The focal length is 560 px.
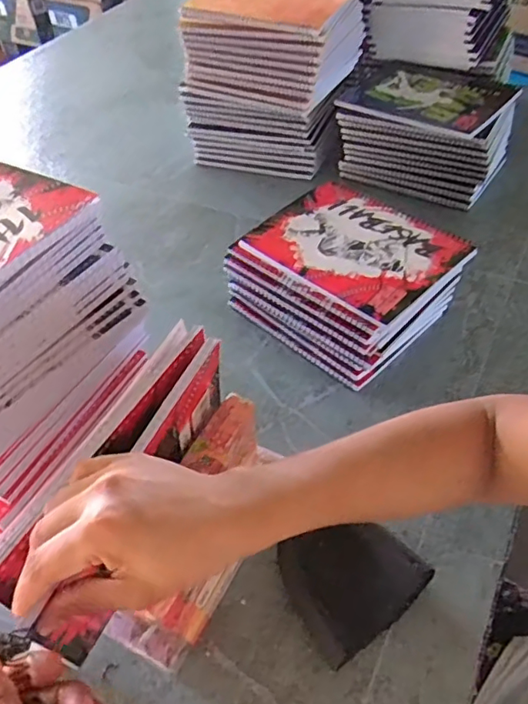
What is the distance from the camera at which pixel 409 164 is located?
2.535 feet

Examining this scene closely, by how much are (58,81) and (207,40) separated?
58.1 cm

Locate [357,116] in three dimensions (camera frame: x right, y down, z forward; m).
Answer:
(0.124, -0.313, 0.735)

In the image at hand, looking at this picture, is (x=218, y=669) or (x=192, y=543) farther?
(x=218, y=669)

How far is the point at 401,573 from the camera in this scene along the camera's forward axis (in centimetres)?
41.1

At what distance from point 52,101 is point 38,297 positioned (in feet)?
2.888

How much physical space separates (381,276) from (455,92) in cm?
39.2

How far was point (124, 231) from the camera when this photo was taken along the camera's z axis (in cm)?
77.2

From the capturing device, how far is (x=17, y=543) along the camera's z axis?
300mm

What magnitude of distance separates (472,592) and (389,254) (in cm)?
31.6

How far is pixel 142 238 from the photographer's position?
0.763 metres

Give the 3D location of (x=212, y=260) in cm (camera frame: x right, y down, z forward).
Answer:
(-6.6, -11.7, 71.5)

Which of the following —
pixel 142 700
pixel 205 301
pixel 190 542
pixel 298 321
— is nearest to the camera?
pixel 190 542

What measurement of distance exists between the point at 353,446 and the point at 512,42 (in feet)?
3.174

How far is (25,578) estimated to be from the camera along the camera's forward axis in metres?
0.265

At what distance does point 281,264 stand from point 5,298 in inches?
10.81

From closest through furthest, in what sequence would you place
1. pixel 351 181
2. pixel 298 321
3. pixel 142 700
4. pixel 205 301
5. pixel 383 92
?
pixel 142 700
pixel 298 321
pixel 205 301
pixel 383 92
pixel 351 181

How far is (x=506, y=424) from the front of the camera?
369mm

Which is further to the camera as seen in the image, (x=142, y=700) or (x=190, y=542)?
(x=142, y=700)

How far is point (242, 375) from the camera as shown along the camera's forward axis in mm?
585

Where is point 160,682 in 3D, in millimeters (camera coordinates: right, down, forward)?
(-74, 238, 410)

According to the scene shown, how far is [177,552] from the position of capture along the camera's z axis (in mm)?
271

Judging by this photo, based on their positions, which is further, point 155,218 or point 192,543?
point 155,218
